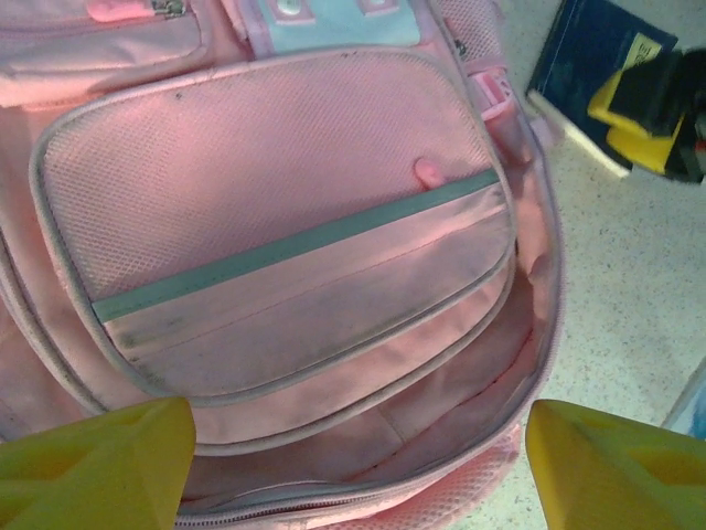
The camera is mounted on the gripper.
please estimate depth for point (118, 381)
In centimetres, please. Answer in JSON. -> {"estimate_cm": 17.4}
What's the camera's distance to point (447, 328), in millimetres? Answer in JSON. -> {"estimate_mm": 226}
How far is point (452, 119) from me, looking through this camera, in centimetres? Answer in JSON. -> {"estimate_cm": 24.9}
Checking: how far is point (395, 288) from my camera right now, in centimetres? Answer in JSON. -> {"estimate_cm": 20.4}
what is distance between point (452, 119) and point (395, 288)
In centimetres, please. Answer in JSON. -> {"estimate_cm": 11.2}
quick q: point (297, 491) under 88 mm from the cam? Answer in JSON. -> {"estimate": false}
